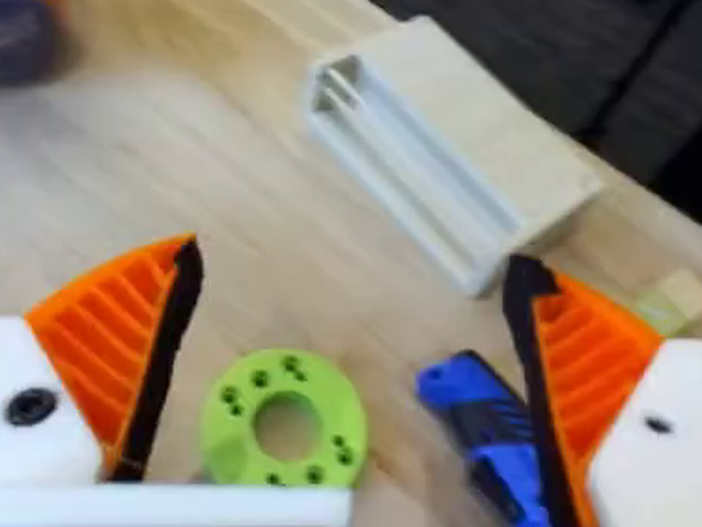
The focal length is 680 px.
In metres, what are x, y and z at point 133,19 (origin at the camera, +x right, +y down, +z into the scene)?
(-0.168, -0.188, 0.514)

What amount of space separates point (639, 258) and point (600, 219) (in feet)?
0.128

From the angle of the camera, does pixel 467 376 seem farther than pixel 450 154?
No

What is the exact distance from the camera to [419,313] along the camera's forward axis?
1.435 feet

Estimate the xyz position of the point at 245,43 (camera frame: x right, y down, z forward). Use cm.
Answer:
(-8.3, -17.2, 52.5)

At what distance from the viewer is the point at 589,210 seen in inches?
20.10

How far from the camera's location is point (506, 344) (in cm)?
43.8

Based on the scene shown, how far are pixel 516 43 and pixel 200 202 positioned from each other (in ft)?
5.697

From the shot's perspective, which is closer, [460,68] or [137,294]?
[137,294]

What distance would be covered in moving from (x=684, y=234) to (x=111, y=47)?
0.450 meters

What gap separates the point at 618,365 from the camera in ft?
0.511

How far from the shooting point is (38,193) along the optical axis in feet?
1.390

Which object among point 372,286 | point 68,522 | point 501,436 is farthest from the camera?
point 372,286

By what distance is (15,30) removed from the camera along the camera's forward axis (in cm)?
41.9

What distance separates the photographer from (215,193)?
451 mm

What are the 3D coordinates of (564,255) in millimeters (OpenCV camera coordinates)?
(150, -6, 485)

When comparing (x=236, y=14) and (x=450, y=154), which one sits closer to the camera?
(x=450, y=154)

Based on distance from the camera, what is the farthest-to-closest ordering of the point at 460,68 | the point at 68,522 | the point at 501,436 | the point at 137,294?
the point at 460,68 → the point at 501,436 → the point at 137,294 → the point at 68,522

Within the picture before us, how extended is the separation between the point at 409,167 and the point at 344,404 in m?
0.180

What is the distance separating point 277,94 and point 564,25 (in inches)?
71.40

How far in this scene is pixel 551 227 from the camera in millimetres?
435

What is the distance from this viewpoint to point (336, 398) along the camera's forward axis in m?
0.377

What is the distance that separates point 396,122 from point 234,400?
8.65 inches
